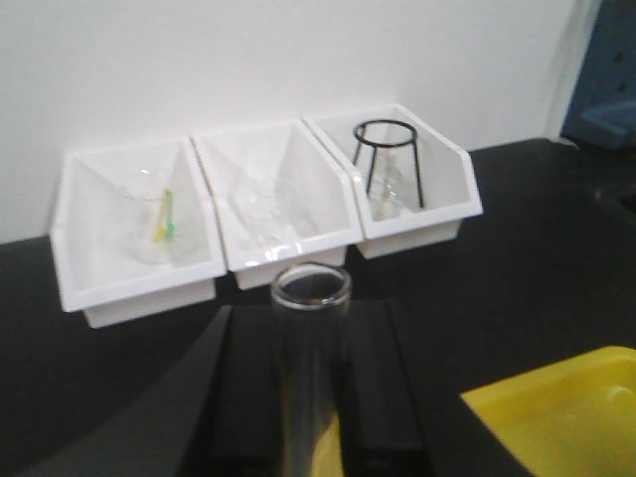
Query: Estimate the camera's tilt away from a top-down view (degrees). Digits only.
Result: 53
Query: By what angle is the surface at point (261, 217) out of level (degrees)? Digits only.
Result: 3
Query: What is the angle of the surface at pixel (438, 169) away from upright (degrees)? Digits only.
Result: 8
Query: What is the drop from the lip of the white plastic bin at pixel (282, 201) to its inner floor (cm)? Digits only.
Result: 10.7
